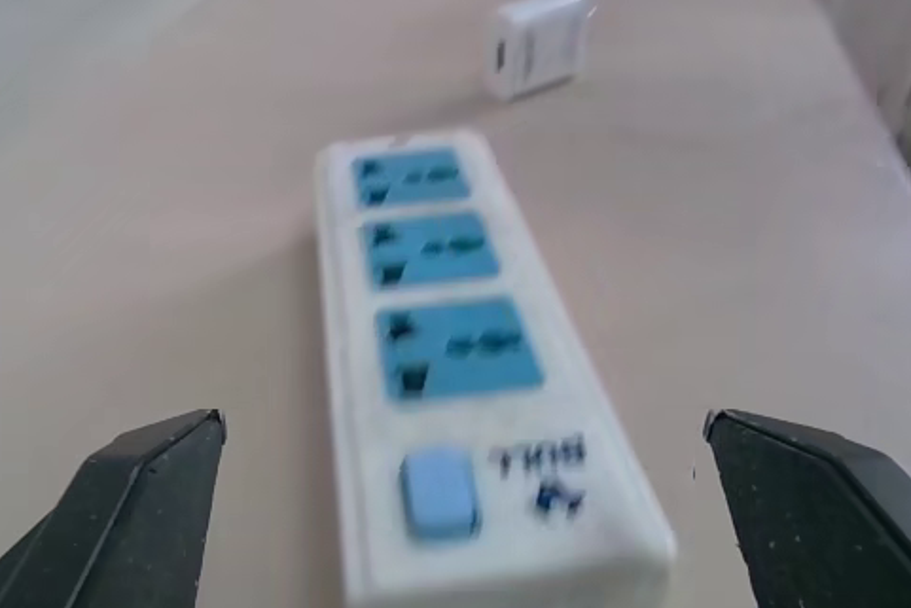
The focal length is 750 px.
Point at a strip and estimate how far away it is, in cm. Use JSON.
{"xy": [453, 370], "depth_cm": 15.7}
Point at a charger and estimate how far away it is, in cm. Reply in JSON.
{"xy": [538, 42], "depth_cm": 29.6}
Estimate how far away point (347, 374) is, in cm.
15.9
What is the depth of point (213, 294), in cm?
23.4
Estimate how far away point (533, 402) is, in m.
0.148
